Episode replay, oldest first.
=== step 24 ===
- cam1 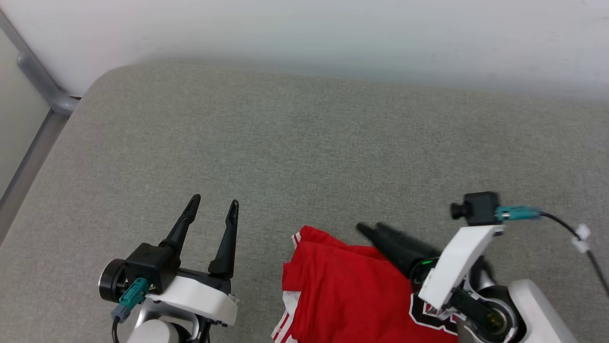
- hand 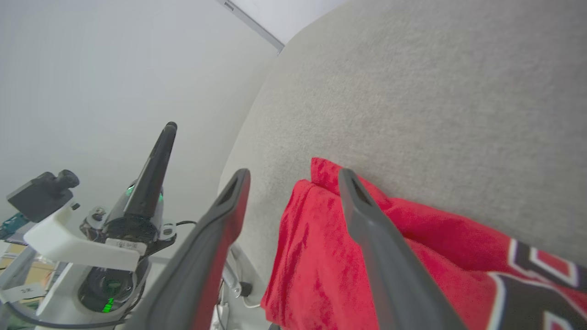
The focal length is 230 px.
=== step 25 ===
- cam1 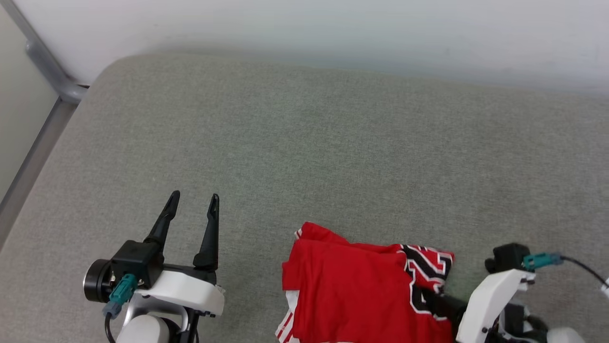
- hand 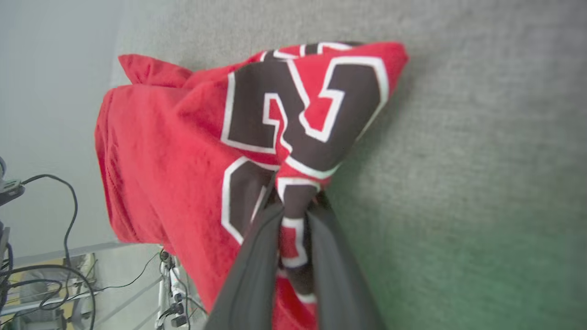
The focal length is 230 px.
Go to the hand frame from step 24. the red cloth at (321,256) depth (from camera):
7 inches.
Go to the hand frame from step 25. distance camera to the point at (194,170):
4 inches.
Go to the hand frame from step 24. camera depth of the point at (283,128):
15 inches.
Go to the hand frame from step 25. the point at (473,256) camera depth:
3 inches.
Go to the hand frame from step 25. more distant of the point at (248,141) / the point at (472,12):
The point at (248,141).
